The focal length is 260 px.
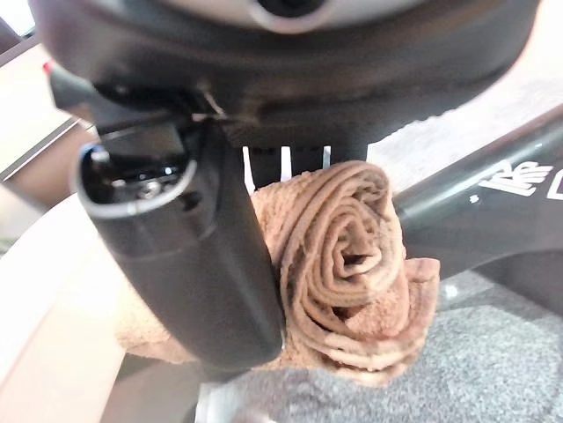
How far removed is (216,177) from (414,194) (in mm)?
154

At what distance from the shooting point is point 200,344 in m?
0.077

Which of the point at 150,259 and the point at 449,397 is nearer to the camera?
the point at 150,259

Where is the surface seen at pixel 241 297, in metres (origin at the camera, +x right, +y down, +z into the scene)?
(-0.010, 0.022, 0.072)

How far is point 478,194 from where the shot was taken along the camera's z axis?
0.156 m

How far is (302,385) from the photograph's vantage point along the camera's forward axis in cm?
44.6

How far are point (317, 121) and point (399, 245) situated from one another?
0.155 feet

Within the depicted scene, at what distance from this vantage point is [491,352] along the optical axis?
0.371 metres

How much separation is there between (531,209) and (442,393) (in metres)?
0.350

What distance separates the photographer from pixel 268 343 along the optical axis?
0.249 ft

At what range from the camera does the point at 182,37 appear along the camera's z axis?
4.3cm

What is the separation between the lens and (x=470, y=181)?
6.35 inches

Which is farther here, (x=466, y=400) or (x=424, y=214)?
(x=466, y=400)

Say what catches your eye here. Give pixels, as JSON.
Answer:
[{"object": "rolled cloth", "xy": [352, 264]}]

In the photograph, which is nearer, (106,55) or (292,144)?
(106,55)

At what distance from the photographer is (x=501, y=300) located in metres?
0.406

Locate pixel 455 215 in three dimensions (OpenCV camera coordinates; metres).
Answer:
(0.105, -0.001, 0.158)

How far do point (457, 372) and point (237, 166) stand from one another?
467 mm
